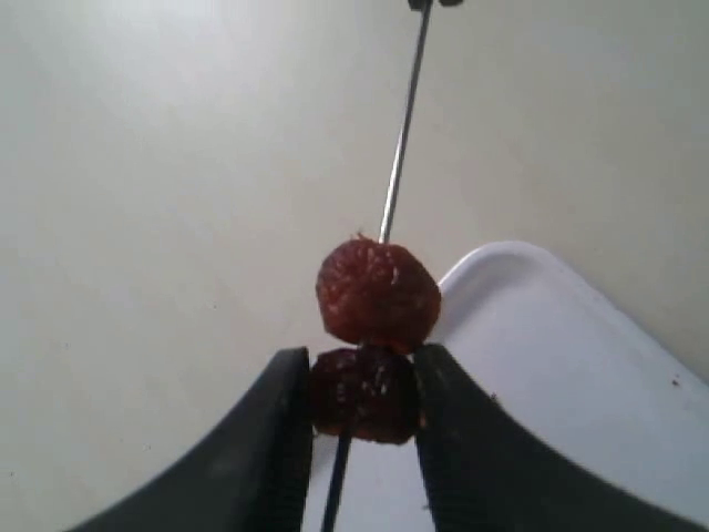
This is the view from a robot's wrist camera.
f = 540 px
What's the distance from my viewpoint to the surface at column 666, row 216? (Unit: cm) A rough figure will do. Digits only.
24

what is distance of the surface at column 150, row 249 to the camera
(Unit: cm) A rough figure will do. Digits only.
33

distance from camera to the surface at column 343, row 170? (Unit: cm) A rough figure will do. Digits only.
30

